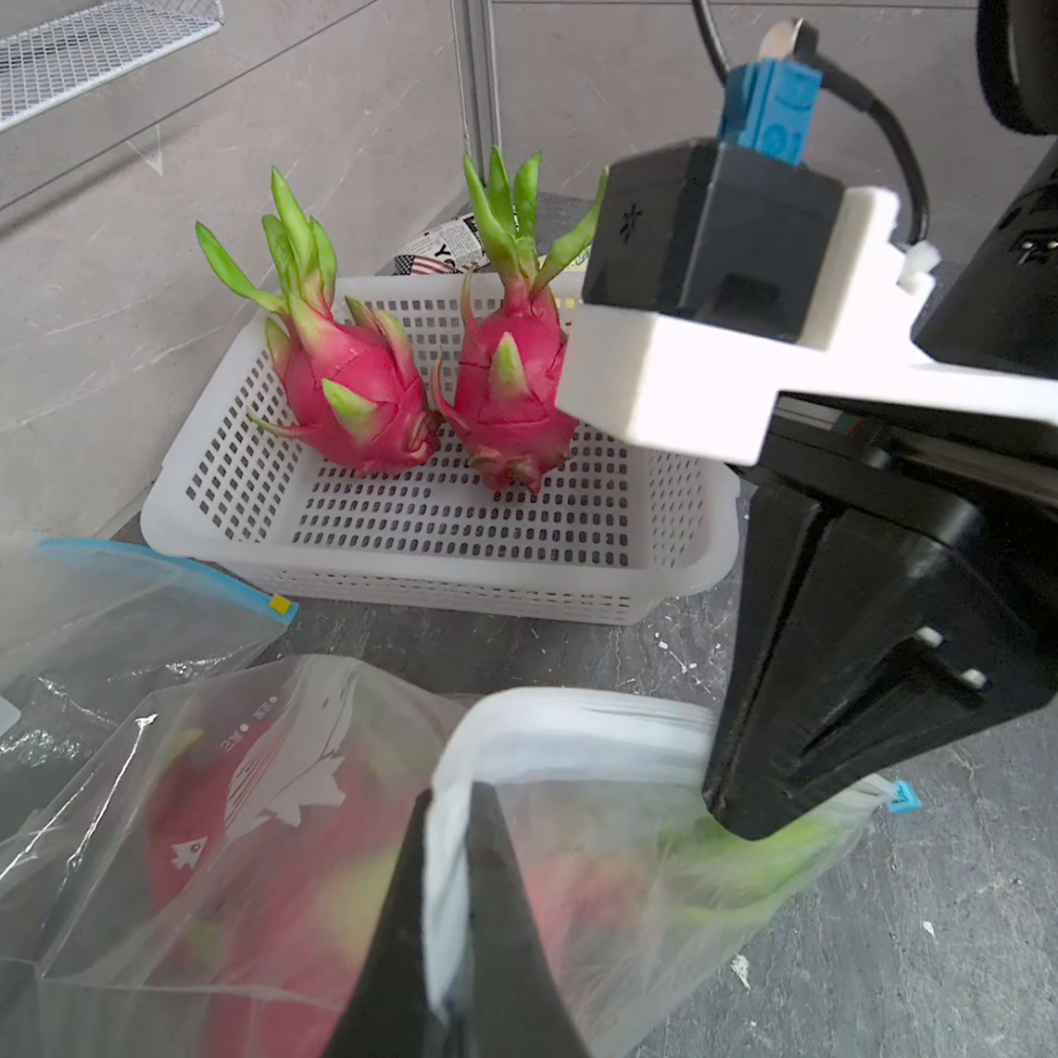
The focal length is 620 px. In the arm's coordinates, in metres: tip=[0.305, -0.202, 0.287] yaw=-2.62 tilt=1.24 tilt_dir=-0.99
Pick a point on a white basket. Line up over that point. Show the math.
White basket: at (182, 523)
Where the gripper would land: (548, 1022)
Error right in the image ≈ -0.202 m
Error up in the image ≈ 0.223 m
Image right, in the arm's axes = (cos(yaw), sin(yaw)) = (cos(-2.62), sin(-2.62)) = (-0.867, -0.498)
Image up, in the arm's axes = (-sin(yaw), cos(yaw)) = (0.498, -0.867)
Move = error right * image right + error up * image up = -0.202 * (-0.867, -0.498) + 0.223 * (0.498, -0.867) = (0.286, -0.093) m
Goal = tip + move = (0.305, -0.202) + (0.286, -0.093) = (0.591, -0.295) m
Length of the move = sqrt(0.286^2 + (-0.093)^2) = 0.301 m
Lined up before moving (within 0.02 m)? 0.301 >= 0.02, so no
